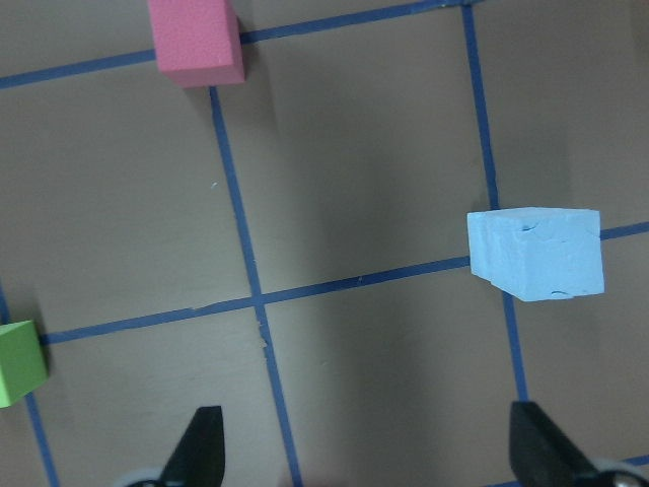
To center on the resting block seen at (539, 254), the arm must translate right.
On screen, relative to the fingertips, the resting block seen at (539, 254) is higher.
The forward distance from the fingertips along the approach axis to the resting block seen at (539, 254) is 183mm.
